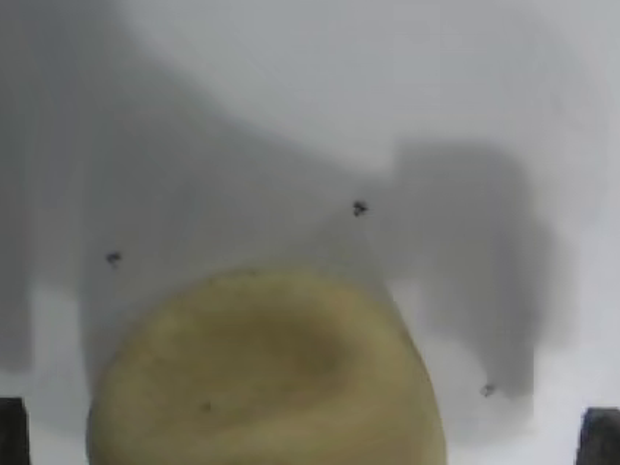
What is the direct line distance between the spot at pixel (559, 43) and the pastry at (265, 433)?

8.4 cm.

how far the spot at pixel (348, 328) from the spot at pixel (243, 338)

1.8 cm.

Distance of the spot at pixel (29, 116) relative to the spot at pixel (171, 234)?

3.3 cm.

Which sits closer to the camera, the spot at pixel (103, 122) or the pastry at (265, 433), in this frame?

The pastry at (265, 433).

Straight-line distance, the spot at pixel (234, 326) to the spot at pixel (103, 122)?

4.4 cm.

